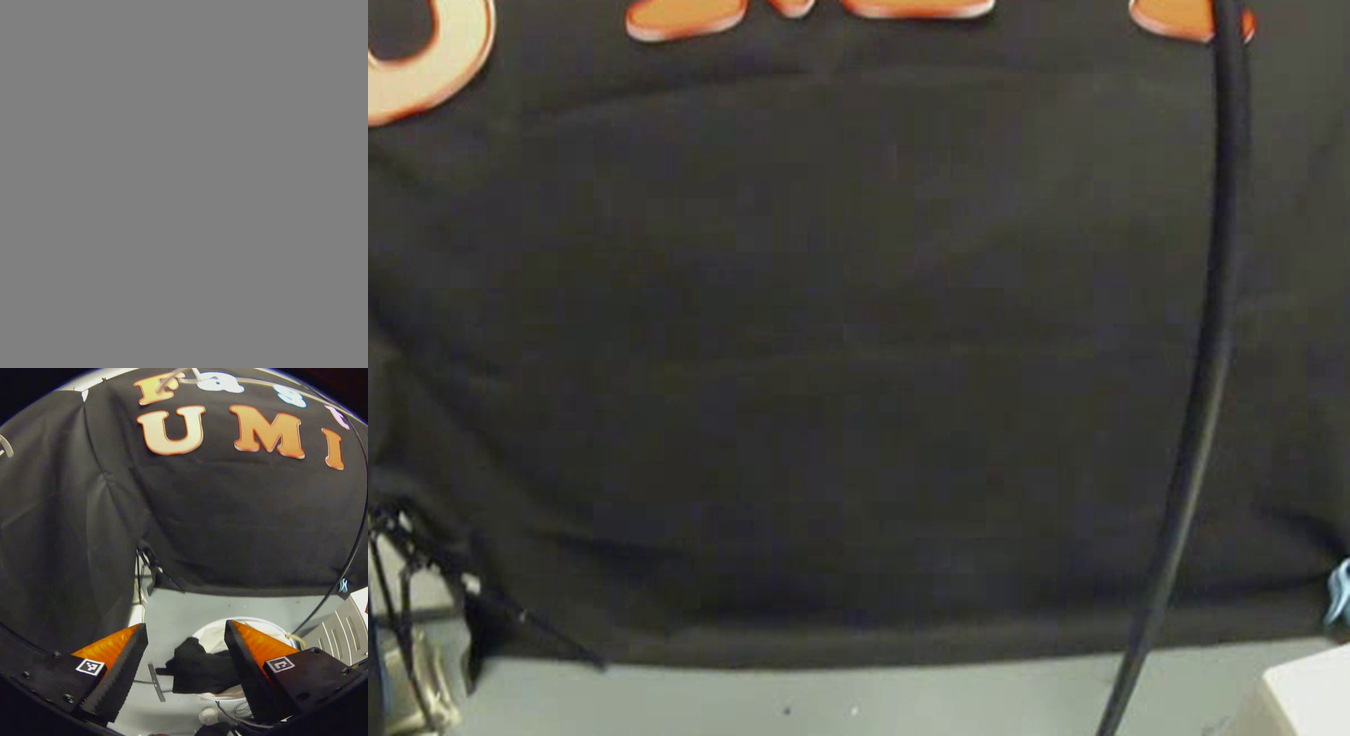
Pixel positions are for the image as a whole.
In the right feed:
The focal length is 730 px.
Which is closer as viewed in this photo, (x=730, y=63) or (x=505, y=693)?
(x=730, y=63)

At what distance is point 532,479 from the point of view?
95.4 cm

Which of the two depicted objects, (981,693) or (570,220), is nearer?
(570,220)

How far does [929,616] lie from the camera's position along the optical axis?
1155mm

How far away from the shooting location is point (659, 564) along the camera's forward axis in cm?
106.5

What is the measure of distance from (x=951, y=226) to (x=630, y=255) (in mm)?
355

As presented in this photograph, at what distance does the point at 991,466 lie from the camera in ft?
3.163

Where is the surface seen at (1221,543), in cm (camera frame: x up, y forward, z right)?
(-28.9, 102.6, 59.8)

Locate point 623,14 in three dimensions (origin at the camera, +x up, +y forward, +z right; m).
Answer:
(0.429, 0.623, -0.222)

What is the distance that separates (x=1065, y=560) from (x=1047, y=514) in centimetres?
13.0

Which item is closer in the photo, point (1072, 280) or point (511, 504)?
point (1072, 280)

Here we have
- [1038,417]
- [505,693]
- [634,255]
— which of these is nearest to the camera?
[634,255]

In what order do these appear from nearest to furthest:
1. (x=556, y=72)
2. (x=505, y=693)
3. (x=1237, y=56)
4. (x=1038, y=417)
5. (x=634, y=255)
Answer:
1. (x=1237, y=56)
2. (x=556, y=72)
3. (x=634, y=255)
4. (x=1038, y=417)
5. (x=505, y=693)

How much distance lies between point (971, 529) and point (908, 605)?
0.745ft

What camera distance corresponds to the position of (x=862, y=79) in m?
0.682

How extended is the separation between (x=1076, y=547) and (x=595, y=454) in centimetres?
74.6

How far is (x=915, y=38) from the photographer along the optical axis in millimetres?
662

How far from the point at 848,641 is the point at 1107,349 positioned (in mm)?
731

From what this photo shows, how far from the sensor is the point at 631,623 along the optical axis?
3.757 ft

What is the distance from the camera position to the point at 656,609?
3.705ft

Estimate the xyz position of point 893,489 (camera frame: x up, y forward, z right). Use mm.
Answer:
(-192, 986, 49)

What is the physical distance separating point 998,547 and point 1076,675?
37.8 cm

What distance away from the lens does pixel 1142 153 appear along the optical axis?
2.387 ft
